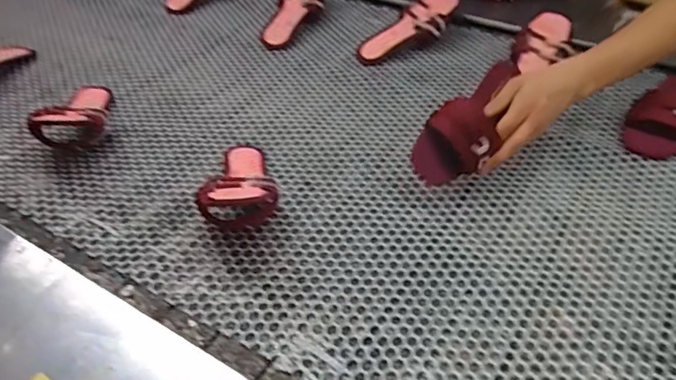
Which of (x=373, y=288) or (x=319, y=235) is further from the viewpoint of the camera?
(x=319, y=235)

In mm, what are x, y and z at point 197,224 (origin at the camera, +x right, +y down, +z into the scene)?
(-185, 45, 680)

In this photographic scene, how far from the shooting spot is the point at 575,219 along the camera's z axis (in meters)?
0.673

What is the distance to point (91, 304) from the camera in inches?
22.76

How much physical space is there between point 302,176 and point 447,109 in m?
0.229

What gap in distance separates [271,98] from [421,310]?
20.38 inches

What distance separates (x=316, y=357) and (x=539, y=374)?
224 millimetres

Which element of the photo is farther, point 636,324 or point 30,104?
point 30,104

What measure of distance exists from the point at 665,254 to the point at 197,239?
0.580 metres

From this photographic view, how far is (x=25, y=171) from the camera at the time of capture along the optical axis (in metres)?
0.775

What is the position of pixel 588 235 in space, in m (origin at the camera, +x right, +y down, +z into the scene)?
(0.319, 0.058, 0.653)

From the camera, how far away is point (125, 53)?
44.82 inches

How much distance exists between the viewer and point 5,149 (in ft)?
2.644

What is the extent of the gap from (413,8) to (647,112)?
0.475 metres

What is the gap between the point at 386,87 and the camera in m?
0.932

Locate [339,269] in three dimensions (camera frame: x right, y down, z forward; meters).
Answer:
(0.002, 0.096, 0.621)

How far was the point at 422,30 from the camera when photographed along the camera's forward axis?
3.324ft

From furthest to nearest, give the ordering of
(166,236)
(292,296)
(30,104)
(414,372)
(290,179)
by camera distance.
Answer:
1. (30,104)
2. (290,179)
3. (166,236)
4. (292,296)
5. (414,372)

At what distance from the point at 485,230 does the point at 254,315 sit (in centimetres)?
31.4

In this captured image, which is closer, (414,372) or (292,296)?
(414,372)

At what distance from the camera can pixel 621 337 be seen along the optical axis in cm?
54.1

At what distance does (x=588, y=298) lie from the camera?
0.583 metres

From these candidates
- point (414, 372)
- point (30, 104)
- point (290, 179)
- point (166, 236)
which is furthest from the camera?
point (30, 104)
